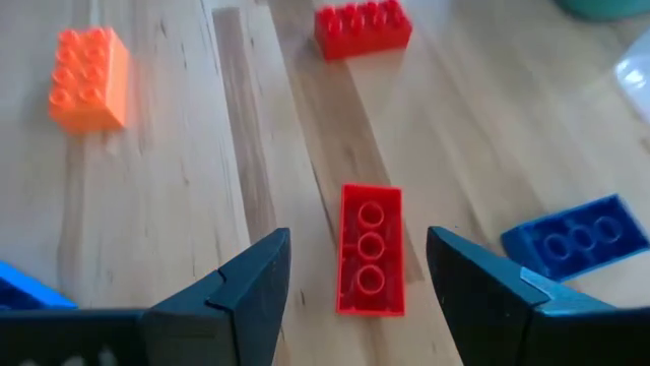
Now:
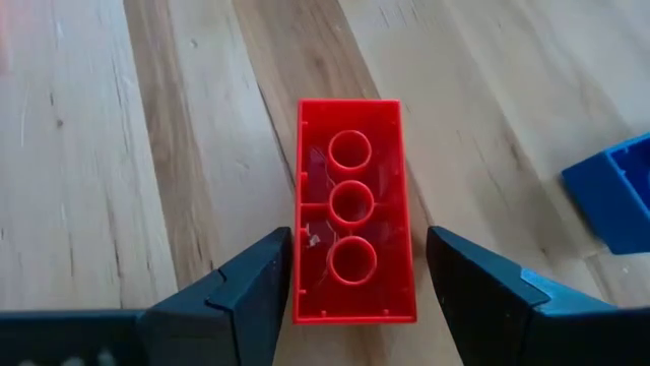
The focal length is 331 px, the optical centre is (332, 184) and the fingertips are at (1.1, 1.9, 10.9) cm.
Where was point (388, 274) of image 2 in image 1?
[390, 289]
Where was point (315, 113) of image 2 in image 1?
[351, 192]
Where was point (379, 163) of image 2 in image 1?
[387, 224]
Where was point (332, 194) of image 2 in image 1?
[360, 240]
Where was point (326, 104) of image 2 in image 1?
[358, 187]
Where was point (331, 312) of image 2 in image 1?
[357, 308]
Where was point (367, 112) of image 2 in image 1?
[382, 193]
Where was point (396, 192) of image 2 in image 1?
[397, 242]
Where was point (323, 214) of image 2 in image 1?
[354, 251]
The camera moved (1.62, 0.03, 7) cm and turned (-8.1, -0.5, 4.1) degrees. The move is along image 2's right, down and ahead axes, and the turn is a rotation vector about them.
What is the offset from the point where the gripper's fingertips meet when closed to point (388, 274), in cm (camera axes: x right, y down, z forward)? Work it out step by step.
Match in image 1: (390, 289)
Lens distortion: small
Corrected for the turn = (390, 289) rotated by (8.1, 0.5, -4.1) degrees = (397, 235)
Disparity in y = 235 - 274 = -39 px
Pixels from centre = 235 - 184 = 51 px
Depth = (focal length * move down - pixels from centre * move ahead) / disparity = (331 * 0.03 - 51 * 7) / (-39) = (9.93 - 357) / (-39) = -347.07 / (-39) = 8.9 cm
Right of the camera = (x - centre x) * depth / focal length = (388 - 332) * 8.9 / 331 = 1.5 cm
Down from the camera = (y - centre y) * depth / focal length = (274 - 184) * 8.9 / 331 = 2.4 cm
From the fingertips = (right, down, depth) - fingertips = (1.5, 2.4, 8.9) - (1.1, 1.9, 10.9) = (0.4, 0.5, -2.0) cm
If I closed now, would that point be between the fingertips? yes
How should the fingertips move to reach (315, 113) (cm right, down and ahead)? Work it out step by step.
Match in image 1: (351, 192)
Lens distortion: small
Corrected for the turn = (351, 192) rotated by (8.1, 0.5, -4.1) degrees = (353, 144)
Disparity in x = 353 - 315 = 38 px
Pixels from centre = 353 - 332 = 21 px
Depth = (focal length * move right - pixels from centre * move ahead) / disparity = (331 * 1.62 - 21 * 7) / 38 = (536.22 - 147) / 38 = 389.22 / 38 = 10.2 cm
Right of the camera = (x - centre x) * depth / focal length = (315 - 332) * 10.2 / 331 = -0.5 cm
Down from the camera = (y - centre y) * depth / focal length = (113 - 184) * 10.2 / 331 = -2.2 cm
From the fingertips = (right, down, depth) - fingertips = (-0.5, -2.2, 10.2) - (1.1, 1.9, 10.9) = (-1.6, -4.1, -0.7) cm
If I closed now, would that point be between the fingertips? no
